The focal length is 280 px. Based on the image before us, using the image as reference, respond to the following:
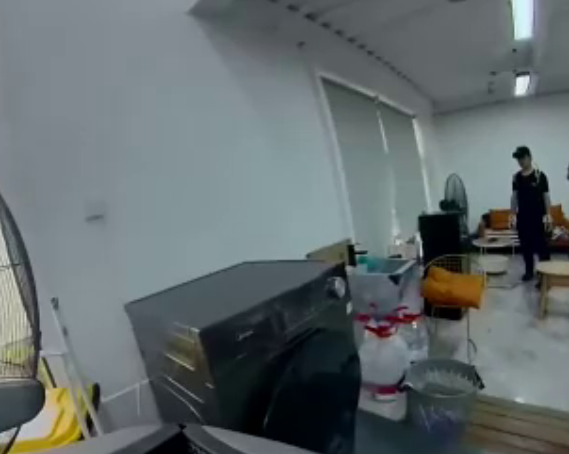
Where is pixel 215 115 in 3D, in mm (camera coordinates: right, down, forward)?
(-348, -622, 1540)

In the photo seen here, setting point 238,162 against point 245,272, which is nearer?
point 245,272

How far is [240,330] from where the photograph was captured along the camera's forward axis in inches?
22.92

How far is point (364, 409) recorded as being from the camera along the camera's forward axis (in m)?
1.292

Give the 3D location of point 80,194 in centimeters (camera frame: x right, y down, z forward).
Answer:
(-79.1, -16.5, 94.9)

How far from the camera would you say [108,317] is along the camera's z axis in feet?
3.130

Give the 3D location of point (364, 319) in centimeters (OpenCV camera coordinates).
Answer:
(51.6, 55.1, 176.4)

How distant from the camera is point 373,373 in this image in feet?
4.126

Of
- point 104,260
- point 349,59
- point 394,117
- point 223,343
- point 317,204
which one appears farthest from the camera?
point 394,117

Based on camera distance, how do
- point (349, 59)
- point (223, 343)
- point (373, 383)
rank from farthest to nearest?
point (349, 59)
point (373, 383)
point (223, 343)

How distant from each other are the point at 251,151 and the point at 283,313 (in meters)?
1.226

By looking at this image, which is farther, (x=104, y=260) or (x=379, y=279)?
(x=379, y=279)

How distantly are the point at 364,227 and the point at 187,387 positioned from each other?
269.7 cm

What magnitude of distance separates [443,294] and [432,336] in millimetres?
619

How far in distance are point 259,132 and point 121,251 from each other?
1.120 metres

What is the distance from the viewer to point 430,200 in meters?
4.946

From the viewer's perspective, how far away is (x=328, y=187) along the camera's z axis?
2.312m

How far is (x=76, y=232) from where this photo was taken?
914mm

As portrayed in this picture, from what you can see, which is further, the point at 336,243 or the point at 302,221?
the point at 336,243

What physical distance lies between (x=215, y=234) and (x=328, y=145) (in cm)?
137.3

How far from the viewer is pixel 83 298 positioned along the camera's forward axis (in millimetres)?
892

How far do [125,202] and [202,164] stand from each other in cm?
47.0

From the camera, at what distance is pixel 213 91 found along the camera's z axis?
1555mm
